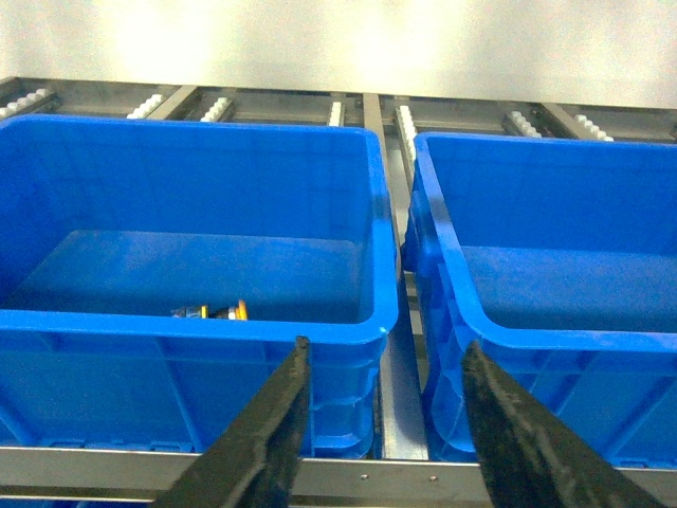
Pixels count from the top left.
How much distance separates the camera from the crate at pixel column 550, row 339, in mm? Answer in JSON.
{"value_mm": 246}
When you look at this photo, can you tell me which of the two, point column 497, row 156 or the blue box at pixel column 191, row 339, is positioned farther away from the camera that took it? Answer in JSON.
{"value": "point column 497, row 156"}
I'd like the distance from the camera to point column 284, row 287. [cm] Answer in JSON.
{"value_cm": 51.0}
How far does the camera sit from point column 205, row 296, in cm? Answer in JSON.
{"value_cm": 49.6}
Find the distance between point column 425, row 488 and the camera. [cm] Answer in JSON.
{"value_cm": 35.5}
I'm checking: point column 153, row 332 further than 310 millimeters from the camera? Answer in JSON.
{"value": false}
